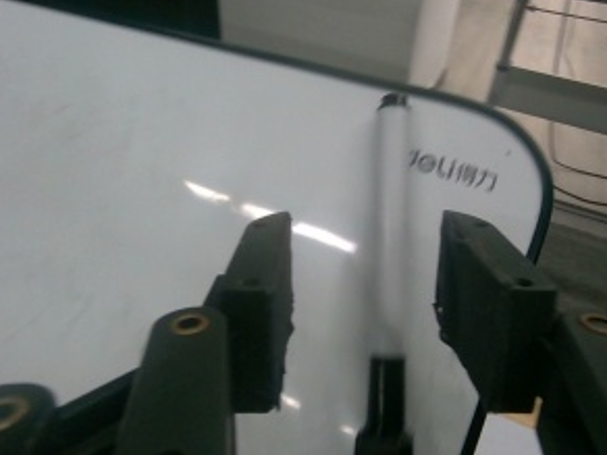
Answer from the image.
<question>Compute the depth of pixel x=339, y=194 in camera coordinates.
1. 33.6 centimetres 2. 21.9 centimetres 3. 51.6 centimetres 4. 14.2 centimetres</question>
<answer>4.</answer>
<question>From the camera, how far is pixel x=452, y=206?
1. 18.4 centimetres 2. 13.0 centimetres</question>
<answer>2.</answer>
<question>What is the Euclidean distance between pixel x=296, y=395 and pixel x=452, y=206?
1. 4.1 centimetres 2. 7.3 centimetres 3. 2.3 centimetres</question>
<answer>2.</answer>
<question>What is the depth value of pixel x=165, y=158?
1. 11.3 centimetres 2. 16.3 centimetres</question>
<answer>2.</answer>
